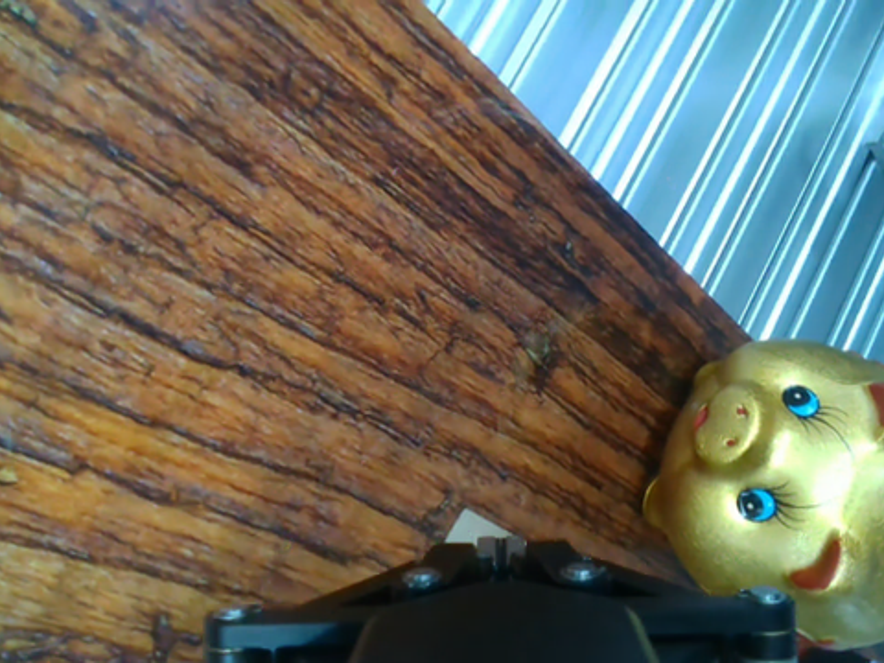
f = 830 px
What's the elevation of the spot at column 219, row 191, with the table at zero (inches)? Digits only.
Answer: 0.0
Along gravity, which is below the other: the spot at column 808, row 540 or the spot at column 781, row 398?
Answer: spot at column 781, row 398
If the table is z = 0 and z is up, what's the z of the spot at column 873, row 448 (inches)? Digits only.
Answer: 4.1
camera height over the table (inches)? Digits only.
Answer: 10.1
